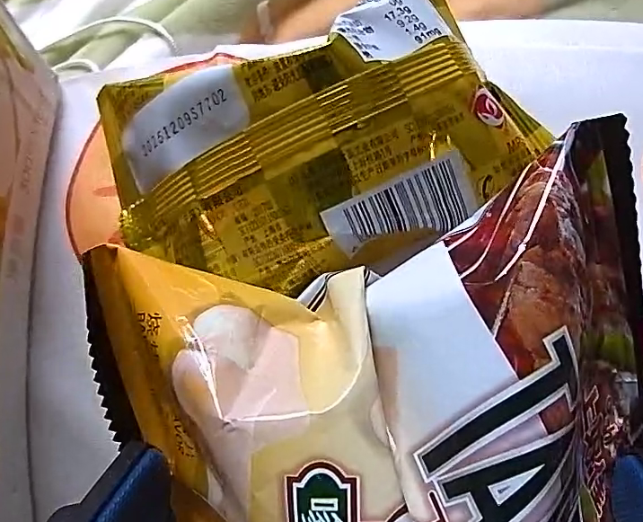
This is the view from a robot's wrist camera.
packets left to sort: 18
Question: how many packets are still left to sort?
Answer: 18 packets

Question: Please estimate how far the pale yellow bag at x=267, y=429 lies from the spot at pixel x=376, y=398. Use cm. Round it.
Answer: 2 cm

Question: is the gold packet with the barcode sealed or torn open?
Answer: looks sealed

Question: Tell me the distance from the viewpoint to the pale yellow bag at x=267, y=429. Use cm. Round it.
Answer: 9 cm

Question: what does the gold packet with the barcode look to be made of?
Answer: shiny plastic or foil film

Question: So how far away from us is the spot at x=536, y=376 in this picture? Use cm. Round it.
Answer: 9 cm

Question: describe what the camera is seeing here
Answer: Several shiny snack packets, including a gold one showing a barcode, are bunched together on a white surface, with two dark blue gripper tips at the bottom edge.

